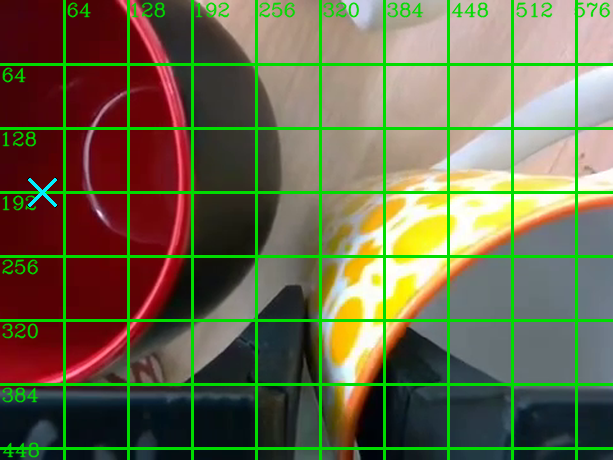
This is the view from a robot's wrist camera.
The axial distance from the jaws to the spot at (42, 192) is 44 mm.
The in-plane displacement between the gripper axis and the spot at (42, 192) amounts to 96 mm to the left and 20 mm up.
